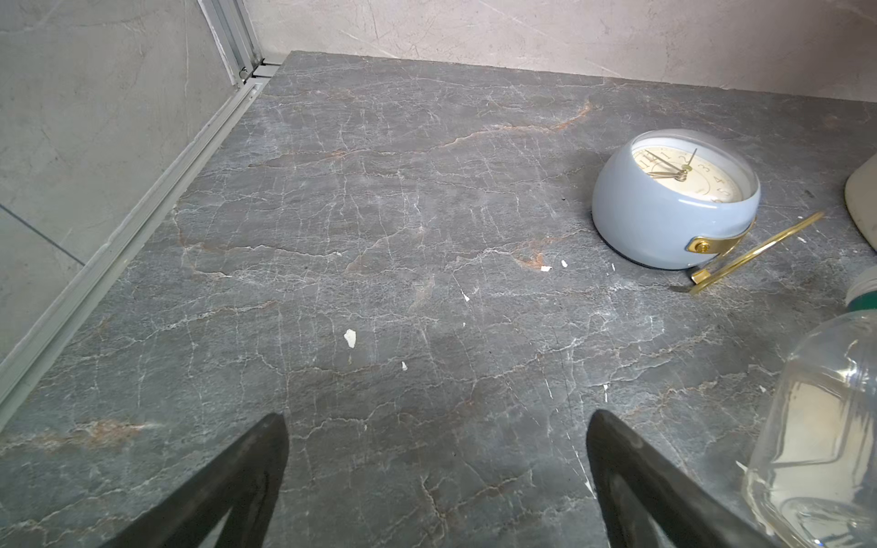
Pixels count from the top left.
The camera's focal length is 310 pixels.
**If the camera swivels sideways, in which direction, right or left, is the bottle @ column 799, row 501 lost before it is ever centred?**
Left.

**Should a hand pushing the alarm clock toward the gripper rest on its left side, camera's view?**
No.

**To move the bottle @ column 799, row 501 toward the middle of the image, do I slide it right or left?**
Left.

